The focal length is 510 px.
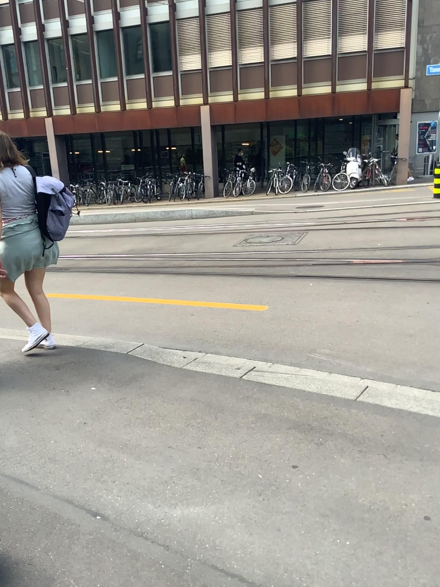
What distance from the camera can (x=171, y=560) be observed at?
1840mm

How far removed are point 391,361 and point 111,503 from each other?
219 cm

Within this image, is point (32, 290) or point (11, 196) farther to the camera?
point (32, 290)

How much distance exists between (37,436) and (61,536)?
2.77 feet

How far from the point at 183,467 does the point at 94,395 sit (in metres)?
1.02

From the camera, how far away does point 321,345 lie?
3.95 metres

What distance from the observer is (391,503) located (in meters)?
2.08

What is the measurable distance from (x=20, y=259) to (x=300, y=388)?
7.40 feet

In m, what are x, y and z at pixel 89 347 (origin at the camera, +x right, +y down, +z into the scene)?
(-1.05, 0.44, 4.07)

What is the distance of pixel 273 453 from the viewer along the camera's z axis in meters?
2.48

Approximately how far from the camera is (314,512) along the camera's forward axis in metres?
2.05

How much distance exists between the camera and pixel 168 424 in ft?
9.21

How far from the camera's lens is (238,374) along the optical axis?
3.46 metres

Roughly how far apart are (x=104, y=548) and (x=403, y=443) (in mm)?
1477

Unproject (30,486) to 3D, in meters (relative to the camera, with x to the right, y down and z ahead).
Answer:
(-0.87, 0.88, 2.32)

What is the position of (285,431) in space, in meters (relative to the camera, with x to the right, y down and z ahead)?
(0.35, 0.73, 2.67)

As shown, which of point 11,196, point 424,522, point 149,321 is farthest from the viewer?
point 149,321

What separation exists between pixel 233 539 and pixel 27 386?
201cm

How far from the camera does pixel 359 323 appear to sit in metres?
4.30

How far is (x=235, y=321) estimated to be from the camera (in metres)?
4.66

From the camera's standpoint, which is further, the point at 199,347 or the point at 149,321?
the point at 149,321

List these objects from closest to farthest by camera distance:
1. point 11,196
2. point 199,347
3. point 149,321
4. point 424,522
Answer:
1. point 424,522
2. point 11,196
3. point 199,347
4. point 149,321
